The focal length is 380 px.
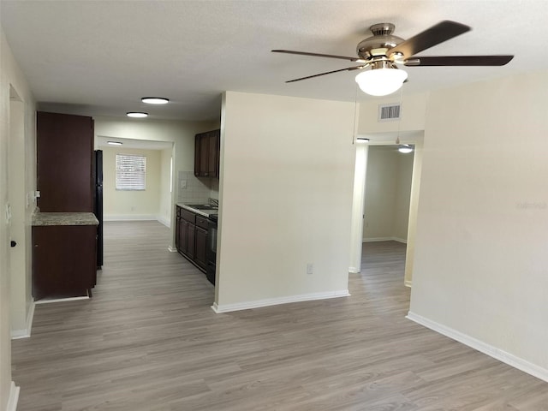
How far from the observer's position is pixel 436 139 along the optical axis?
148 inches

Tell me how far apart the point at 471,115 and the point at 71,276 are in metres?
4.48

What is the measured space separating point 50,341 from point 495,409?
3515mm

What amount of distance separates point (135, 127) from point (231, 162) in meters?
3.19

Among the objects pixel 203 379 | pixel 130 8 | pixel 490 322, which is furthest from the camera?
pixel 490 322

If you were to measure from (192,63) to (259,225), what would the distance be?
1904 millimetres

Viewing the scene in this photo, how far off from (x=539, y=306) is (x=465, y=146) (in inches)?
58.2

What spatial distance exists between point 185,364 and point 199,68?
2.36 m

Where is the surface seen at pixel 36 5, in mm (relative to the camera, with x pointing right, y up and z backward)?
(-1216, 1023, -1926)

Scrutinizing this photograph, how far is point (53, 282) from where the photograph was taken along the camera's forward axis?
4199 mm

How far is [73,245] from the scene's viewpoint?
4.22 m

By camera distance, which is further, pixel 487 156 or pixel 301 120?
pixel 301 120

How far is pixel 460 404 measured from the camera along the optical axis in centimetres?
258

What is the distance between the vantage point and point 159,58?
9.07 ft

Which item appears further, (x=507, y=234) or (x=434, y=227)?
(x=434, y=227)

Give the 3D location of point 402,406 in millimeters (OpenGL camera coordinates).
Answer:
(861, -1351, -2531)

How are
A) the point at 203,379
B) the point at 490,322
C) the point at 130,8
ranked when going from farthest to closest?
1. the point at 490,322
2. the point at 203,379
3. the point at 130,8

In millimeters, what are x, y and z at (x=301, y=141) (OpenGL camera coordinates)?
(318, 728, -4297)

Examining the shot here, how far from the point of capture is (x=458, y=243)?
3.55m

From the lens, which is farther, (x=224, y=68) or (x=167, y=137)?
(x=167, y=137)

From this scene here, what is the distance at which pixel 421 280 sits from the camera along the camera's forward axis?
3922 mm

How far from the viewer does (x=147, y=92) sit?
4027 mm

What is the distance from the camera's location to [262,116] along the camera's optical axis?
13.3 feet
